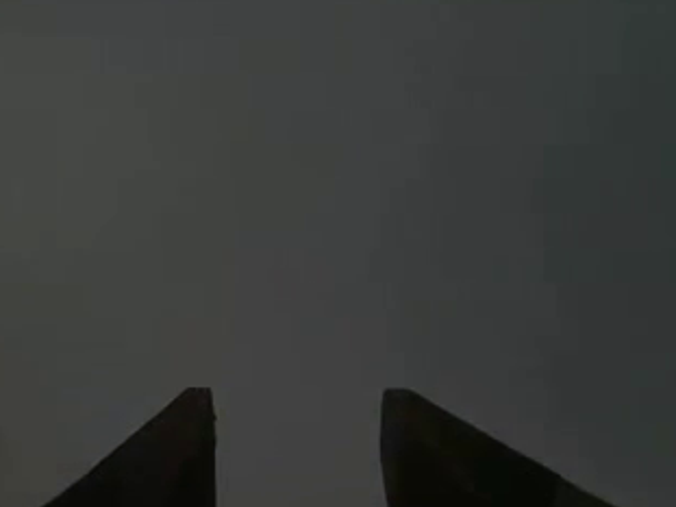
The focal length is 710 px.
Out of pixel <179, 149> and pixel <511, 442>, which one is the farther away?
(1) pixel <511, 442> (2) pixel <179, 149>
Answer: 2
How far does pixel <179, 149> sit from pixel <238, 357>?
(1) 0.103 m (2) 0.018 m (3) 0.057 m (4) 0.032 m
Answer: 3
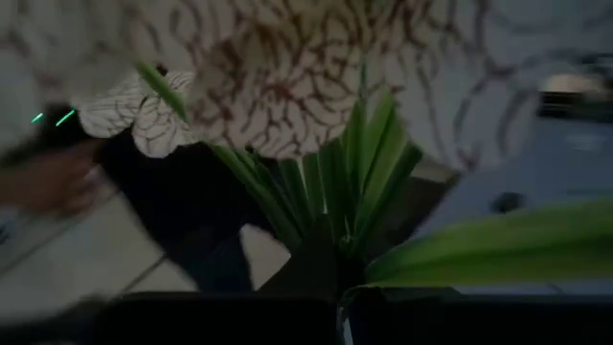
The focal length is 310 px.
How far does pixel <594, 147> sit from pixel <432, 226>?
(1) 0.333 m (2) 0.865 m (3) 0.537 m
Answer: 1
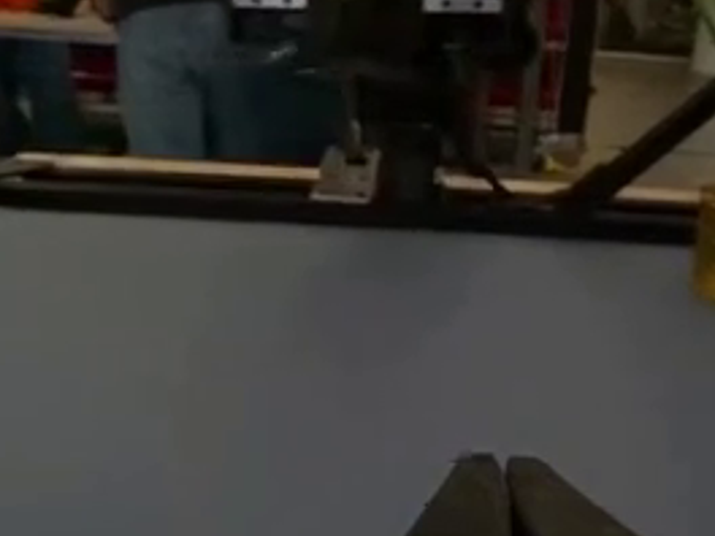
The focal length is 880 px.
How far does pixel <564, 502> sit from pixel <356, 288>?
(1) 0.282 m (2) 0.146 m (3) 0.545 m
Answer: 3
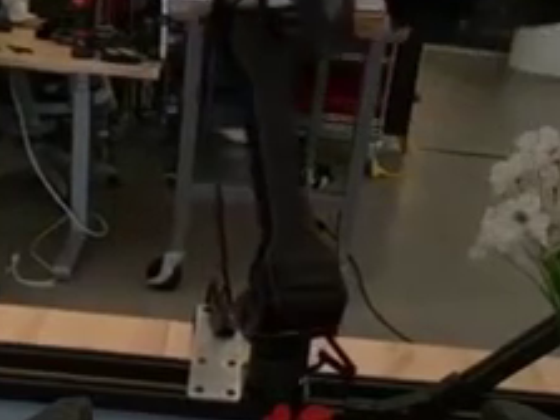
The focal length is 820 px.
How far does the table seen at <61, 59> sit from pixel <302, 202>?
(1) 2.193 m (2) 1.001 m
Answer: 1
